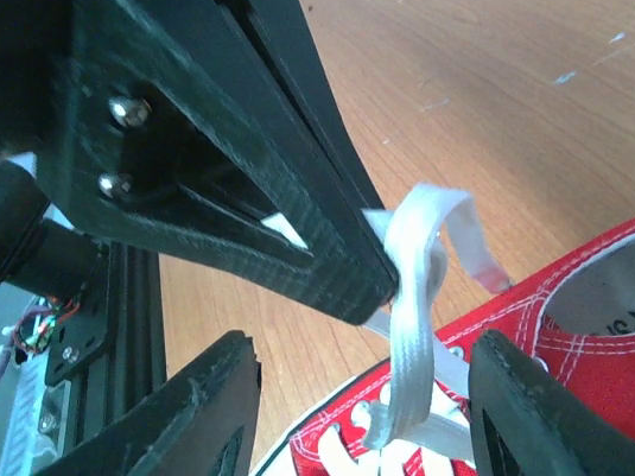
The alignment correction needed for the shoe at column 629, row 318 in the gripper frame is 10.1 cm right and 4.7 cm down.
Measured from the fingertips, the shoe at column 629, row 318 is 12.9 cm away.
